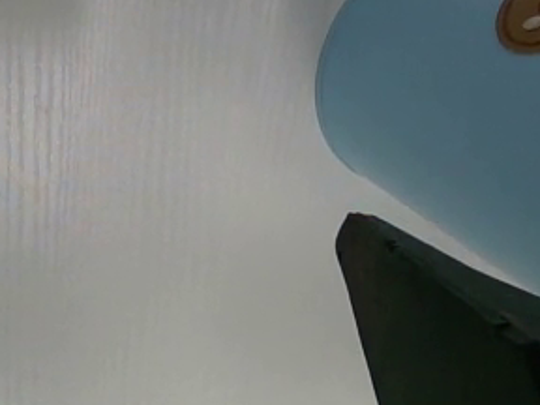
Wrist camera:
Prompt: So how far away from us is the spot at (462,40) in this picture in mm? Answer in JSON.
Response: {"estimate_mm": 238}

Prompt: Who's farther from the camera here, the spot at (212,340) or the spot at (188,135)? Answer in JSON.
Response: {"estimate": "spot at (212,340)"}

Prompt: Checking: how far is the spot at (299,252) from my camera right now in mm? Answer in JSON.
Response: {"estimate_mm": 330}

